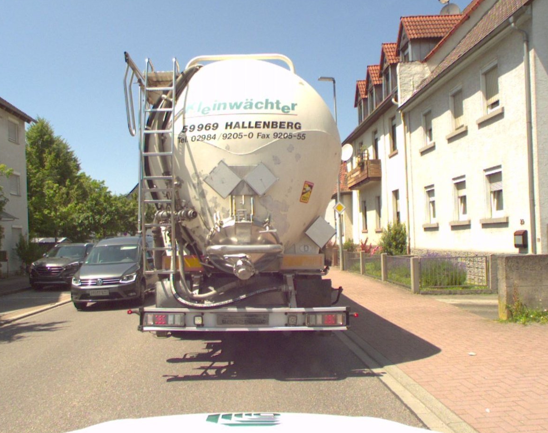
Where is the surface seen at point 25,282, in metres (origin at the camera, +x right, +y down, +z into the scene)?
(-10.19, 2.63, 17.72)

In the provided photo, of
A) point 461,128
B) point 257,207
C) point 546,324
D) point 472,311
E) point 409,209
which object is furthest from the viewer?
point 409,209

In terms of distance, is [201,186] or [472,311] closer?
[201,186]

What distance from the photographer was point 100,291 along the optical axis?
1097 cm

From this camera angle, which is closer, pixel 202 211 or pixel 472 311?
pixel 202 211

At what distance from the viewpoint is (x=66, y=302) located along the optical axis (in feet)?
41.0

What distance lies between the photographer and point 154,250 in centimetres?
503

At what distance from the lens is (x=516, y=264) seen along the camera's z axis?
7.75m

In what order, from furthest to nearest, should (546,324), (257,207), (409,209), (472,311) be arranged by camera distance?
(409,209), (472,311), (546,324), (257,207)

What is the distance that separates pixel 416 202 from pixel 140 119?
1605cm

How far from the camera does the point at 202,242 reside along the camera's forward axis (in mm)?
5497

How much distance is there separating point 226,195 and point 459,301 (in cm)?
716

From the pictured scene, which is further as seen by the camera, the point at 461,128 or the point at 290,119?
the point at 461,128

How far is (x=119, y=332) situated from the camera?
7685 mm

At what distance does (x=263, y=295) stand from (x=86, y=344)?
3.09 m

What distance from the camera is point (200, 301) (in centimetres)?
498

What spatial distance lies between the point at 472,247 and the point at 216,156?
12.1 m

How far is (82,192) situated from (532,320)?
42.4 meters

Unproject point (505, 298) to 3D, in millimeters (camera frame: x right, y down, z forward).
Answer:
(3735, 1327, 7737)

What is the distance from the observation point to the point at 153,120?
5.41 m

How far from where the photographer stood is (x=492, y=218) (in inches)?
538

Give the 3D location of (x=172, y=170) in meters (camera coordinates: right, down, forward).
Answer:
(-1.23, -0.53, 5.37)

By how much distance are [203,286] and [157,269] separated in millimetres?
624
